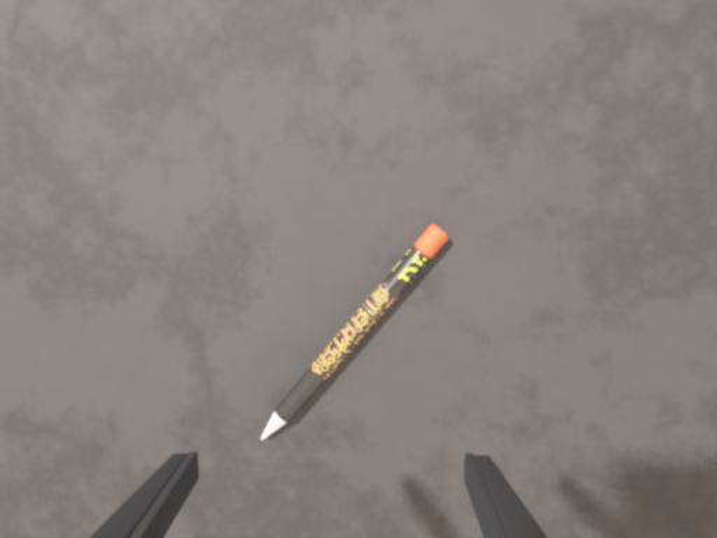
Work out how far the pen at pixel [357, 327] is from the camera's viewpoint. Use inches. approx. 9.7 in
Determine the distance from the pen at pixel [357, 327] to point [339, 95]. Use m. approx. 0.114 m
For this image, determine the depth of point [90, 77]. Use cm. approx. 25.2 cm
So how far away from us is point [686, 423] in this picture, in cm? approx. 25.0 cm
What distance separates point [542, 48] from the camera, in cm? approx. 23.2 cm
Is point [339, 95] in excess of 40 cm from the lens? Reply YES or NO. NO
